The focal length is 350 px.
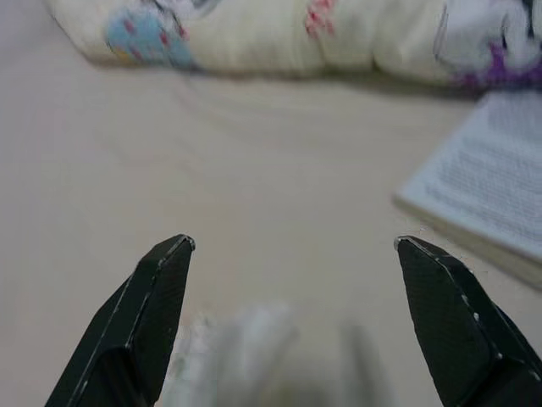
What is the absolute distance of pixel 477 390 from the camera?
0.068 meters

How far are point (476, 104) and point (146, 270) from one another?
33.4 centimetres

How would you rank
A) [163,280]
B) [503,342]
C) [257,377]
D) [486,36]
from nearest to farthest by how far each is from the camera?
[503,342] → [163,280] → [257,377] → [486,36]

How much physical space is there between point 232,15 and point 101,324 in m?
0.400

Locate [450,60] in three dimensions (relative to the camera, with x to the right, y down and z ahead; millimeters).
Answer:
(150, -120, 285)

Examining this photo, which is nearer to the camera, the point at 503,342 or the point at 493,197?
the point at 503,342

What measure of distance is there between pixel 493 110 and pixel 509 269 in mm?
157

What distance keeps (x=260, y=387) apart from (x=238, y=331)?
0.122ft

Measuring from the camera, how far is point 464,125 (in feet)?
0.974

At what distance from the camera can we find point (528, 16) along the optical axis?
0.837 ft

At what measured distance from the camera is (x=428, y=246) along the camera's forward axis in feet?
0.322

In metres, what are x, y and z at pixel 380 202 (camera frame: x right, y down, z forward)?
(0.086, -0.001, 0.270)

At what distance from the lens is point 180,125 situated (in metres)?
0.403

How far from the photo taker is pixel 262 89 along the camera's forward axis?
412 mm

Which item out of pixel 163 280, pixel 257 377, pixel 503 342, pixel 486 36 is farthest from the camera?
pixel 486 36

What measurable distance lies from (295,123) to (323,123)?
3.0cm

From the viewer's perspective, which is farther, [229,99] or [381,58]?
[229,99]

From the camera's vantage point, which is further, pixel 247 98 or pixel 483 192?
pixel 247 98

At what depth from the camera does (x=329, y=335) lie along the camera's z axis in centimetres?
21.5

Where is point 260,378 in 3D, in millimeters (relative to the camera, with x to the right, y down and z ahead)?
(-7, 106, 207)

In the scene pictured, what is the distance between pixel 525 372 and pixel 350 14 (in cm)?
32.9

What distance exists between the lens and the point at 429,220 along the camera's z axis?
0.806 ft

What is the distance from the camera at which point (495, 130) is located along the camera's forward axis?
11.13 inches
